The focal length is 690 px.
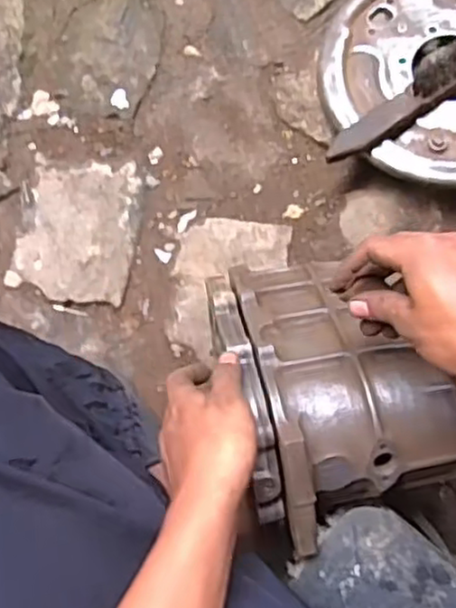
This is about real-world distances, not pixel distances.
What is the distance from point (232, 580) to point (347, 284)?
0.21m

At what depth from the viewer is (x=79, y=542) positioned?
413 mm

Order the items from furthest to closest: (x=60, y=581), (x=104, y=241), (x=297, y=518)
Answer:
1. (x=104, y=241)
2. (x=297, y=518)
3. (x=60, y=581)

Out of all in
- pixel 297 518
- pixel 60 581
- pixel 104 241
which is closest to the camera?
pixel 60 581

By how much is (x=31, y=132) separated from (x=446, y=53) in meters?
0.49

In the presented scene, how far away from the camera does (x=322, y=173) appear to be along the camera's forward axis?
2.674 ft

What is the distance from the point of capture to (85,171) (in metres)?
0.81

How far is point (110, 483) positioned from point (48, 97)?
534 millimetres

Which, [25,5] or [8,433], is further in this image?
[25,5]

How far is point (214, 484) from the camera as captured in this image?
444 mm

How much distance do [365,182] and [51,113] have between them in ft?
1.27

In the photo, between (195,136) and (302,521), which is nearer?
(302,521)

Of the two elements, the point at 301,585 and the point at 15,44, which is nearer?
the point at 301,585

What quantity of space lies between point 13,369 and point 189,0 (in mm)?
556

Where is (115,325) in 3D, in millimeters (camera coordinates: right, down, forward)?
(-130, 24, 800)

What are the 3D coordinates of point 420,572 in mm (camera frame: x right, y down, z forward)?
(147, 203, 558)

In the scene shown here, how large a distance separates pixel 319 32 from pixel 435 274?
503 millimetres

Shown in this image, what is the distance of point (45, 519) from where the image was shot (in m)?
0.41

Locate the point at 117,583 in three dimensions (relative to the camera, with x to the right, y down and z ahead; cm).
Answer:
(-6.3, 15.9, 41.7)

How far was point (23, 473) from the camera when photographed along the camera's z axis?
0.41m

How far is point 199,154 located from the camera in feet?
2.67

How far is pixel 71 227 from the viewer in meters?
0.80

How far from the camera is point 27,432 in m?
0.43
